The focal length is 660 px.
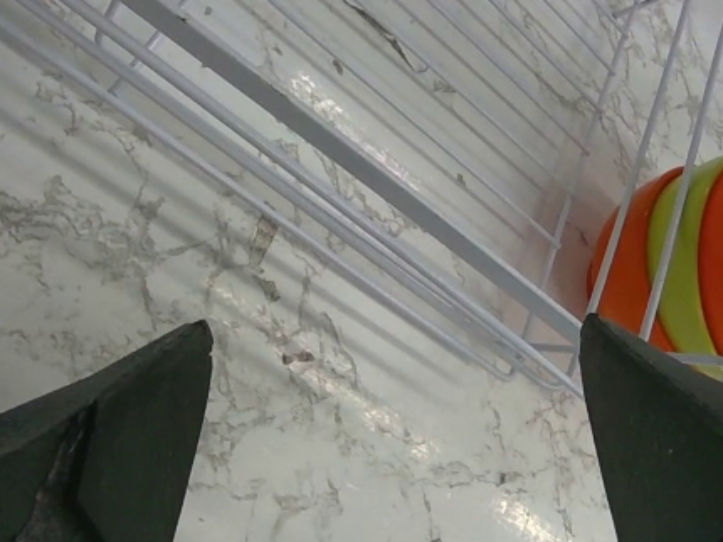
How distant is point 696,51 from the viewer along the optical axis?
437 millimetres

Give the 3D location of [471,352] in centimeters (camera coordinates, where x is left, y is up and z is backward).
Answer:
(-5.1, -3.7, -30.1)

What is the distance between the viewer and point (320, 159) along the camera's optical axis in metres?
0.279

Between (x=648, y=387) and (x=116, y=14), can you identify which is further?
(x=116, y=14)

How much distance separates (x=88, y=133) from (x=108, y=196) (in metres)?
0.023

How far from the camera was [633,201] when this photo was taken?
30.6 cm

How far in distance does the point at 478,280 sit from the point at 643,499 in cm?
20.6

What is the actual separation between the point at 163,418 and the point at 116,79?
0.164 meters

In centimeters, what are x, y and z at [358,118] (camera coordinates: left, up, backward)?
(0.1, 6.8, -29.2)

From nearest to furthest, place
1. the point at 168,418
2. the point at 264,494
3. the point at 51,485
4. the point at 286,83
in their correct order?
the point at 51,485, the point at 168,418, the point at 264,494, the point at 286,83

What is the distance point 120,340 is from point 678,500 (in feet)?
0.618

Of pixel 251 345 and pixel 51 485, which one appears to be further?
pixel 251 345

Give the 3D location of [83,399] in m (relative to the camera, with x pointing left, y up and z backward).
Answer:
(0.041, -0.019, -0.101)

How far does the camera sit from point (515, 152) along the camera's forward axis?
0.336 m

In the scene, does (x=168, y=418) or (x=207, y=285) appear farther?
(x=207, y=285)

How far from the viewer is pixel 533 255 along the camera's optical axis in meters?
0.332

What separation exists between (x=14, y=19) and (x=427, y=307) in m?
0.193

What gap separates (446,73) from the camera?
1.053 feet

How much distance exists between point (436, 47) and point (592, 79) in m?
0.114

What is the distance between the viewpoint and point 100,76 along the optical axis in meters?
0.241

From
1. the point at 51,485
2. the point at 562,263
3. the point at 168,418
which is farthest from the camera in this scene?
the point at 562,263

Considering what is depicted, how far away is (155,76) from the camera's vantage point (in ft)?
0.823

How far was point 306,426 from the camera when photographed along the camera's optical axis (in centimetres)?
25.9
